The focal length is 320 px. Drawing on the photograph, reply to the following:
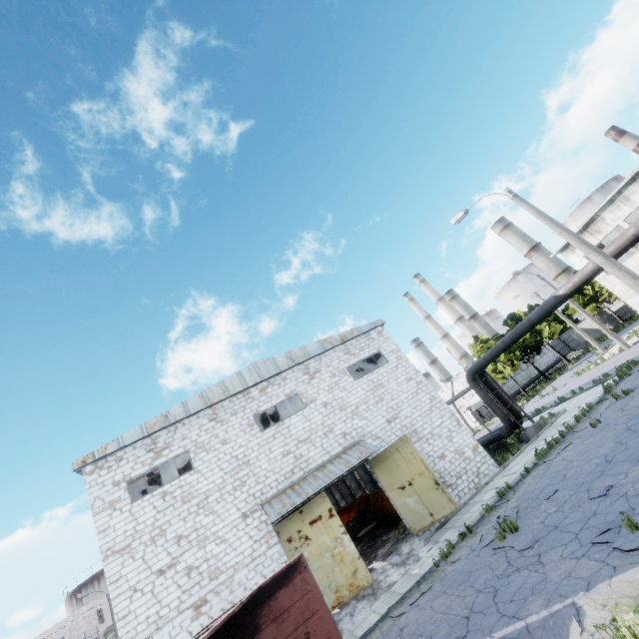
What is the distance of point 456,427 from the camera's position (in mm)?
19125

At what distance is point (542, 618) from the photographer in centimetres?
605

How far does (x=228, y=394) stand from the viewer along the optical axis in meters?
17.8

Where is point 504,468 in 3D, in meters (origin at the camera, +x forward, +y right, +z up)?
(17.61, 10.21, -8.23)

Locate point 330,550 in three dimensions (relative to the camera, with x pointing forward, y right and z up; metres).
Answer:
(13.84, 0.50, -10.01)

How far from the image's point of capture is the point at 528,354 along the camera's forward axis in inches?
1788

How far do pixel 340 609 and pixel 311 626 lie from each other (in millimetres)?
6947

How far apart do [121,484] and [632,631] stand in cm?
1736

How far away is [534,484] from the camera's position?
41.1 ft

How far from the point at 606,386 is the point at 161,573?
24119 millimetres

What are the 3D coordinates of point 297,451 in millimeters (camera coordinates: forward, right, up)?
(16875, -1187, -6987)

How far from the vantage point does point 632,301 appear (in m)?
28.2

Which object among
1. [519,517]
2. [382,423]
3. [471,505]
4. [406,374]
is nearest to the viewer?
[519,517]

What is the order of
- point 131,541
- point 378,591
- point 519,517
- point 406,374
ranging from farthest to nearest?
point 406,374
point 131,541
point 378,591
point 519,517

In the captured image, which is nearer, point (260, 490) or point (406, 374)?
point (260, 490)

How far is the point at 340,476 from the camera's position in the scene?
16.5 m

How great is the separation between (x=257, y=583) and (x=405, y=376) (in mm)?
13200

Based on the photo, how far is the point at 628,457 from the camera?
9516 mm

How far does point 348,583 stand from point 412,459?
5.86m

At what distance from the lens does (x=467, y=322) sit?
70.1m

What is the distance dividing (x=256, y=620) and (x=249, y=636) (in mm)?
311

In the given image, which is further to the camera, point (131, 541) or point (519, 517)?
point (131, 541)

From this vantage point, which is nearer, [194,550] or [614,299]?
[194,550]
